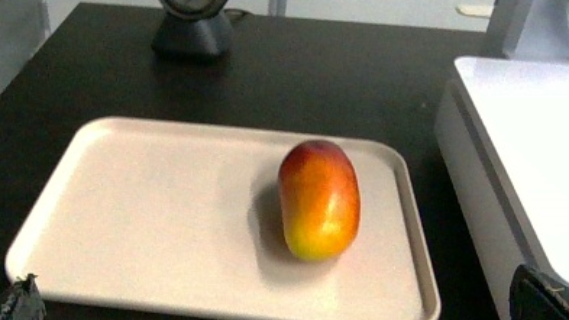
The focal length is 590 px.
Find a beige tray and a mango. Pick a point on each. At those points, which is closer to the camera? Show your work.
Beige tray: pixel (157, 215), depth ≈ 46.7 cm
Mango: pixel (317, 184), depth ≈ 41.9 cm
Comparison: 41.9 < 46.7
Answer: mango
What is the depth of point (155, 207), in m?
0.474
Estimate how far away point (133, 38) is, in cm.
73.4
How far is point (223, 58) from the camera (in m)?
0.700
